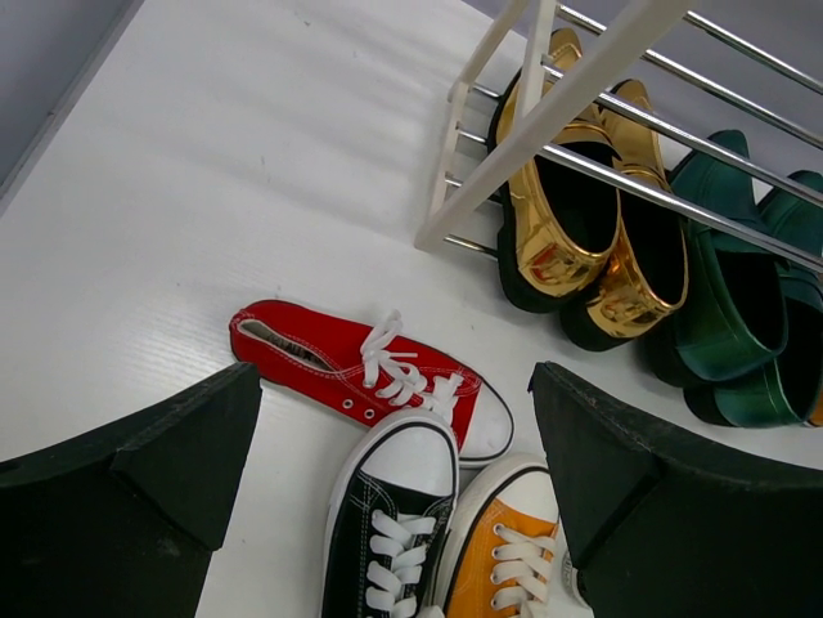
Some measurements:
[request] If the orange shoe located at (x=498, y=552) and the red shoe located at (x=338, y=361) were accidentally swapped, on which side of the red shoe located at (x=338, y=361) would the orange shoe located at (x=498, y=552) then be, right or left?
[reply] left
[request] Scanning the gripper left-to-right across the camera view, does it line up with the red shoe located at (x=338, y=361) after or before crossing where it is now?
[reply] before
